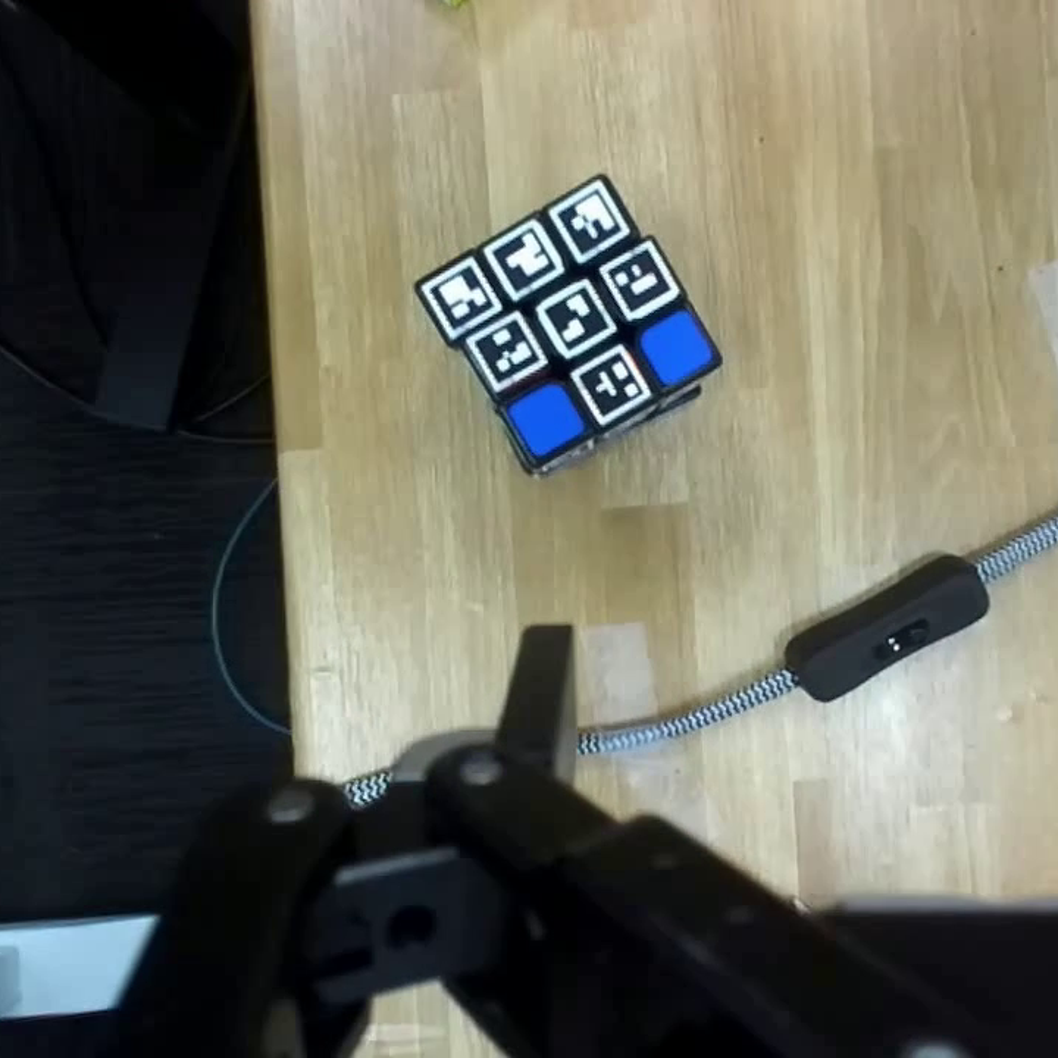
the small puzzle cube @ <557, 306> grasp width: 5 centimetres.
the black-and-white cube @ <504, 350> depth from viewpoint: 26 centimetres.
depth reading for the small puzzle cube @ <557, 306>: 26 centimetres.
